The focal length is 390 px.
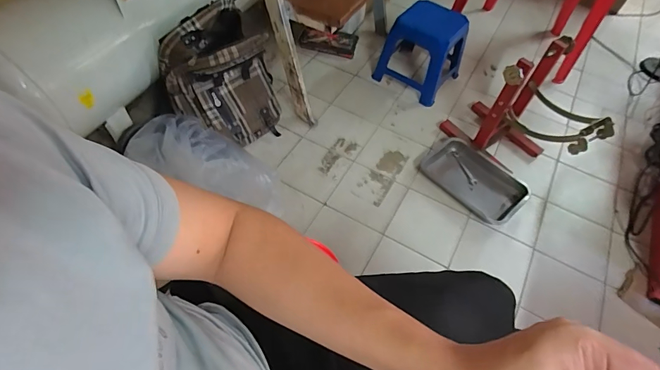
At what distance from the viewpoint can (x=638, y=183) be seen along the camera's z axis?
1.278m

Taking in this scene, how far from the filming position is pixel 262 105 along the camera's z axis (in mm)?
1225

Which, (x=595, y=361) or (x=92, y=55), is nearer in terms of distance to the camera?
(x=595, y=361)

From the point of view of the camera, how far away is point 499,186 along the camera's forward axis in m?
1.243

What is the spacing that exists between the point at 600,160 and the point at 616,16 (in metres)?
0.934

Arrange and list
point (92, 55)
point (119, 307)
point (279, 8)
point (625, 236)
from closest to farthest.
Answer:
point (119, 307) → point (92, 55) → point (279, 8) → point (625, 236)

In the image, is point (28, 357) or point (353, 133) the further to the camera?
point (353, 133)

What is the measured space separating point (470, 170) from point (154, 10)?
40.82 inches

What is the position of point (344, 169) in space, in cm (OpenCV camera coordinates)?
(4.5, -5.1, 125.8)

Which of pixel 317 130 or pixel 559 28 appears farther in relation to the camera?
pixel 559 28

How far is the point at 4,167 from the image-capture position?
0.182 metres

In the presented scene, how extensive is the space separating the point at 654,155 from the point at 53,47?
1.794 m

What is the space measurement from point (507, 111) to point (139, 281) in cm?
119.5

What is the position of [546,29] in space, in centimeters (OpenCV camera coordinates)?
(95.4, -68.9, 175.0)

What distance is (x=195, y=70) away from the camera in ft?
3.240

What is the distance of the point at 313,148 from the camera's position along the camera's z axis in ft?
4.212

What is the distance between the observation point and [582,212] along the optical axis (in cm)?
122.1

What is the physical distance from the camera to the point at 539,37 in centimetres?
167.5

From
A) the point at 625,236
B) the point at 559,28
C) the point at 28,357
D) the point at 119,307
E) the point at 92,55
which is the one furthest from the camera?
the point at 559,28

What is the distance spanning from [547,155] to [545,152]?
14 millimetres

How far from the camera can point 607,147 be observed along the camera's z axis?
1398 millimetres

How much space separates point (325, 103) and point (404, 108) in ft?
0.963

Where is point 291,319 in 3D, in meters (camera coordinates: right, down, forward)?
(-0.033, 0.116, 0.337)
